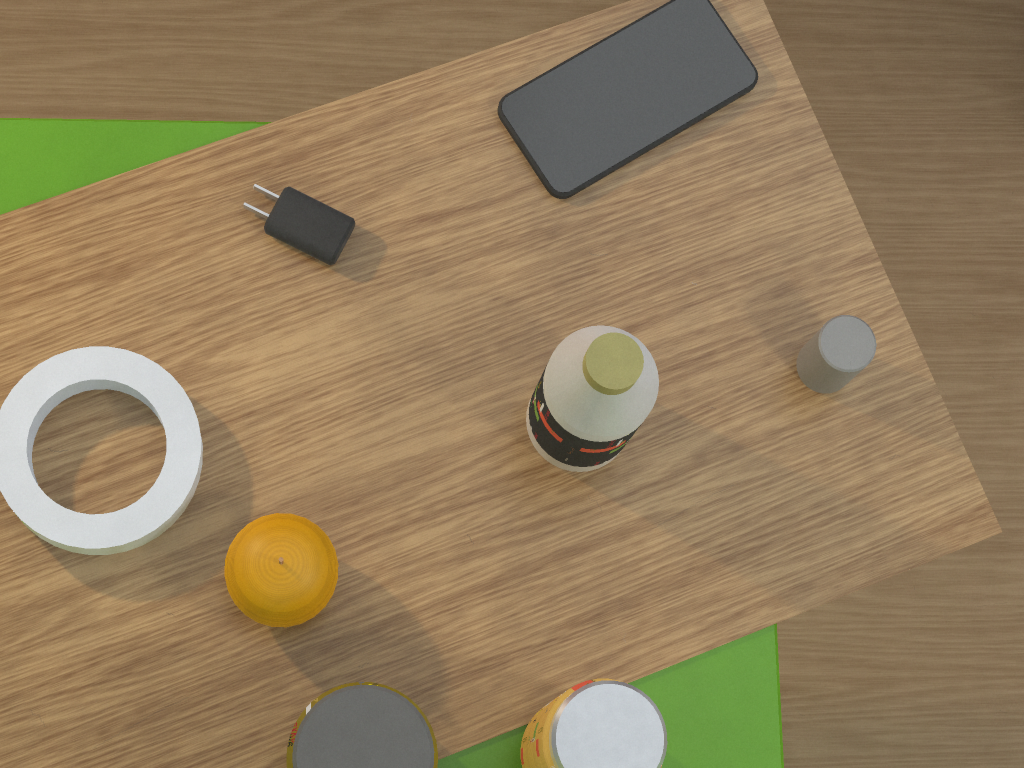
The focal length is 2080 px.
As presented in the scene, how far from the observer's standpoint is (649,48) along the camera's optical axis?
1248 millimetres

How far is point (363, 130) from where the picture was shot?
48.29 inches

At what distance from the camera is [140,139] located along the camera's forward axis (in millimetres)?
1214

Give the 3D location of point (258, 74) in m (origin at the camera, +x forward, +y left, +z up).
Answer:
(1.928, 0.235, 0.287)

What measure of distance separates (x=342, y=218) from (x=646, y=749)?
362 mm

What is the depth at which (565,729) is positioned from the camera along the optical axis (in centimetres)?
102.7

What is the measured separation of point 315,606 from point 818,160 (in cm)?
40.8

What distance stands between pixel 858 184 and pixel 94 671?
3.453 feet

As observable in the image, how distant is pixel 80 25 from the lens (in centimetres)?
192.2

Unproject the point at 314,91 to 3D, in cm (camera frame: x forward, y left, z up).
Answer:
(193.0, 18.3, 27.2)

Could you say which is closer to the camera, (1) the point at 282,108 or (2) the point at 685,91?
(2) the point at 685,91

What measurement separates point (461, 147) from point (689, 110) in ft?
0.454

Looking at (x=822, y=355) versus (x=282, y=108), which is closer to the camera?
(x=822, y=355)

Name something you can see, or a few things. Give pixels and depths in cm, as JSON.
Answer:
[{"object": "phone", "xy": [626, 95], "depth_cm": 124.0}, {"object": "bottle", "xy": [591, 398], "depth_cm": 107.9}]

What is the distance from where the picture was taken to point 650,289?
4.008 ft

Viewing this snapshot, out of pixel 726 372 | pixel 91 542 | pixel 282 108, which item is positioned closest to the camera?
pixel 91 542

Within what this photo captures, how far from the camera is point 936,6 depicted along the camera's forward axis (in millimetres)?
2014

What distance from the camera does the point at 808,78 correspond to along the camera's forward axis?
1.983 metres
